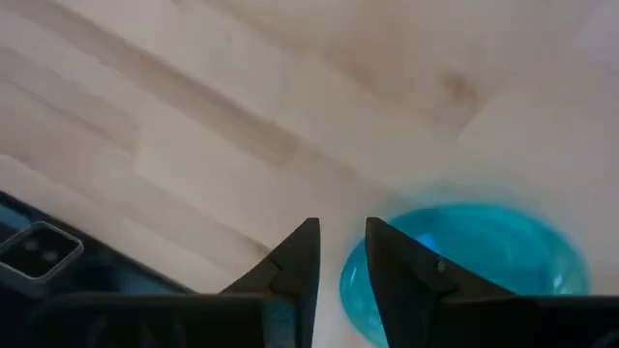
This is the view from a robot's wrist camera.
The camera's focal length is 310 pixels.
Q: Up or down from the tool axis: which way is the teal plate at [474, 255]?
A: down
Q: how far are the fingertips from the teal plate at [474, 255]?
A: about 5.9 inches
